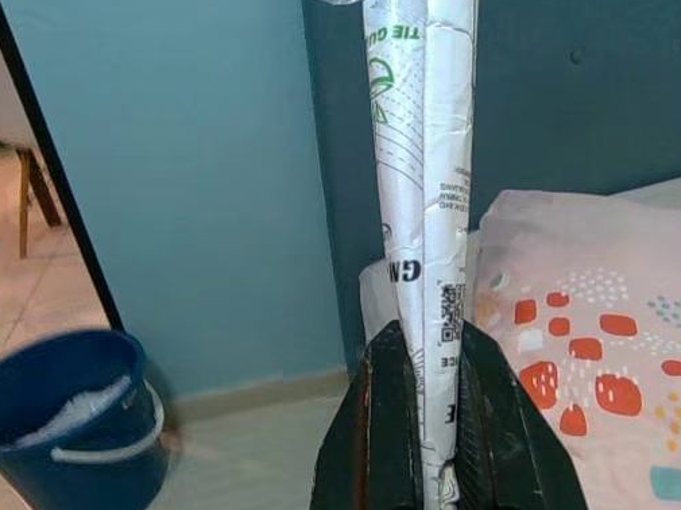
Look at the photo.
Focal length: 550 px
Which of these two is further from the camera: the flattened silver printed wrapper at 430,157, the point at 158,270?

the point at 158,270

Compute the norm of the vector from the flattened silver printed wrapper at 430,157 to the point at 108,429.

around 36.7in

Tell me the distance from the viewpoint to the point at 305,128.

around 36.7in

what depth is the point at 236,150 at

around 36.6in

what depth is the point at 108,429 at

around 34.9in

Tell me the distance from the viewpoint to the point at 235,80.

around 34.5in

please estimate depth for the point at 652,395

around 15.4in

